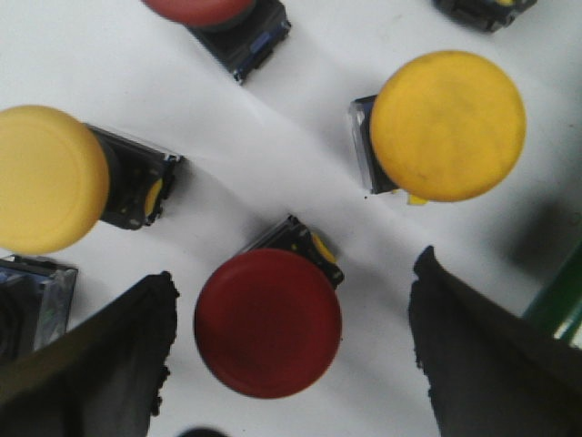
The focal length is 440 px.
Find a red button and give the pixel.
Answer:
(268,322)

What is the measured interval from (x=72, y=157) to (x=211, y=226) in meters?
0.082

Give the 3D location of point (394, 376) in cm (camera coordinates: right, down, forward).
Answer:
(4.4, 7.6, 19.1)

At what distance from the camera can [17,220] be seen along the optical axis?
11.4cm

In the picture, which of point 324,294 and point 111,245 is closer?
point 324,294

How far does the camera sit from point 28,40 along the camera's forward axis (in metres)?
0.186

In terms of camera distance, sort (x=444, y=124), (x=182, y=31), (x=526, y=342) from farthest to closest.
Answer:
(x=182, y=31) → (x=444, y=124) → (x=526, y=342)

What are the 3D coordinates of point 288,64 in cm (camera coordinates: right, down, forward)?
(-0.1, -5.5, 18.5)

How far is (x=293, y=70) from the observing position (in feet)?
0.607

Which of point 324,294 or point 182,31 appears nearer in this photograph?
point 324,294

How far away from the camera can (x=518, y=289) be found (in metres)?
0.187

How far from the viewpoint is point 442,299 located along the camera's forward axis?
0.105 meters

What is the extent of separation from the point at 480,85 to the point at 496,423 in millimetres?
75

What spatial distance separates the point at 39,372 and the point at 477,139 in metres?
0.103

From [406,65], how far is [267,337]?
0.255ft

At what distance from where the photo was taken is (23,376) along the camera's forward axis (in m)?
0.068

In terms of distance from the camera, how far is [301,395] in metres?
0.193

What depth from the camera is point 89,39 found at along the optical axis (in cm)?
18.6
